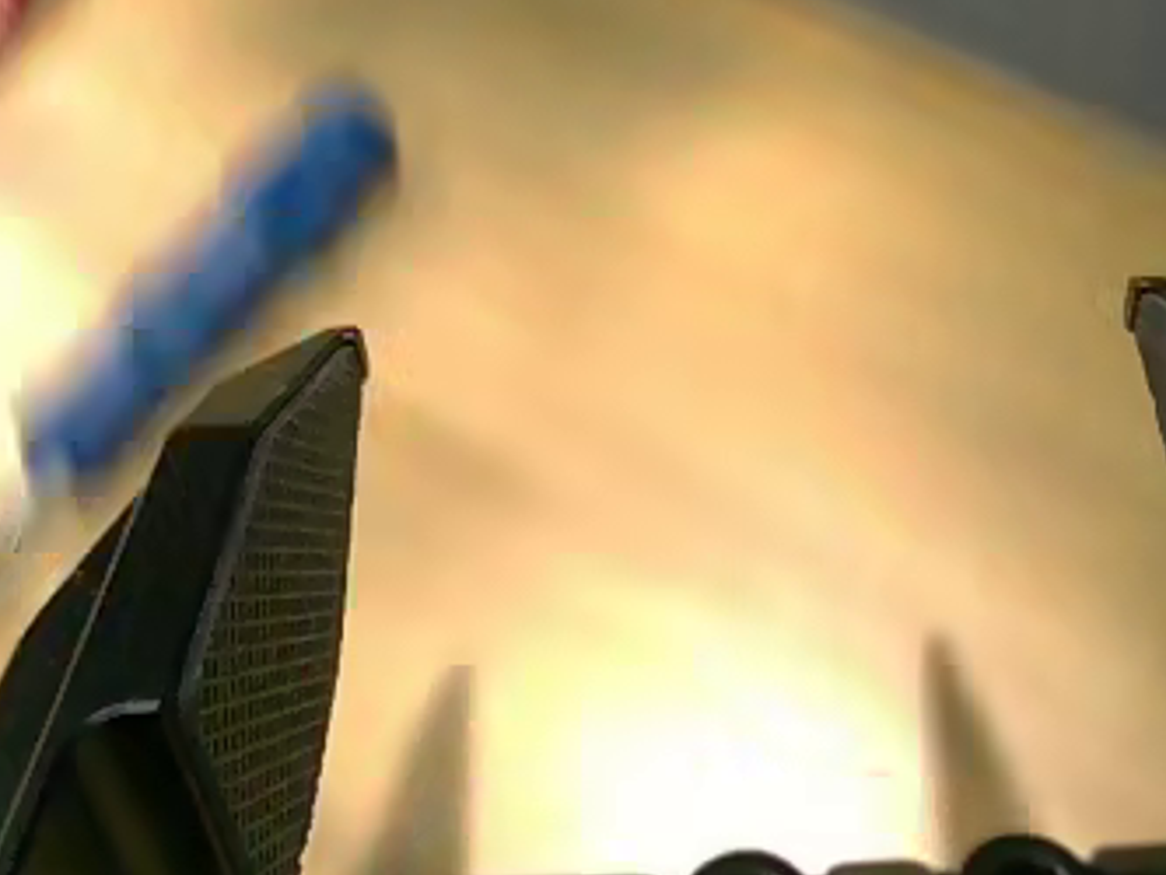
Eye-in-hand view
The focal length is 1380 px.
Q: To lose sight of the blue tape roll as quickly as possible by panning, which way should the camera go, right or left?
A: Right
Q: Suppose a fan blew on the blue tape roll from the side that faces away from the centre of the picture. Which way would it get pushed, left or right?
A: Right
